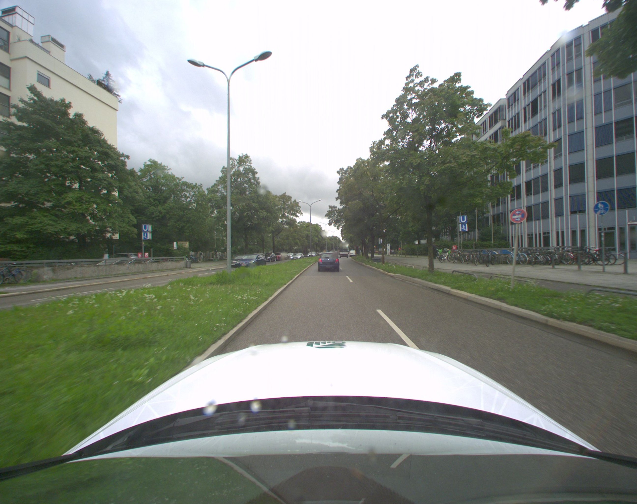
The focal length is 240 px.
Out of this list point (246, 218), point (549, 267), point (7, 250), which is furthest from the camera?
point (246, 218)

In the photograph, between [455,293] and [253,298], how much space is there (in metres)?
6.66

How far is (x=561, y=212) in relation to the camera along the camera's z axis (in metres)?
25.4

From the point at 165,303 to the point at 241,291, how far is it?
2.25 meters

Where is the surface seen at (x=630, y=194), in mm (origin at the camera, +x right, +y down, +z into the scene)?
(27685, -5024, 21454)

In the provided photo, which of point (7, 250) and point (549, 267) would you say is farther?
point (7, 250)

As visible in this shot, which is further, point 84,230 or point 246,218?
point 246,218

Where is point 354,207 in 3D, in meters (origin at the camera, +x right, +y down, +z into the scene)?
(3.40, -4.58, 25.94)

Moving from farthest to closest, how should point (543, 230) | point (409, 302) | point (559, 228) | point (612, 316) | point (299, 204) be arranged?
point (299, 204), point (543, 230), point (559, 228), point (409, 302), point (612, 316)

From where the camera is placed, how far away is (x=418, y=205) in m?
11.8

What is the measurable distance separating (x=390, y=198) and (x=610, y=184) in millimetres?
25978

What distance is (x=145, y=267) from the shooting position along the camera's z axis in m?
19.7

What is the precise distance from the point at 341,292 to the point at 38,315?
7780 mm

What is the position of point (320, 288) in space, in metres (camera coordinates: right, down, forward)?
(-0.09, 1.60, 10.23)

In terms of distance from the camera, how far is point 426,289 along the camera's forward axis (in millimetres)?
10341

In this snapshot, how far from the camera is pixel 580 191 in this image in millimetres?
23907

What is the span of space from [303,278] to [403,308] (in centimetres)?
829

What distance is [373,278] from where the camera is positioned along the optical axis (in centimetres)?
1449

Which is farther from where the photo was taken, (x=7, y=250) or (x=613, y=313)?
(x=7, y=250)

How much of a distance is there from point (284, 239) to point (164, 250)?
1409 inches

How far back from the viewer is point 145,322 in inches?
154

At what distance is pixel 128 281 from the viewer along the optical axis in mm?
15437

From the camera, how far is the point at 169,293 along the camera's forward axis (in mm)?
7074
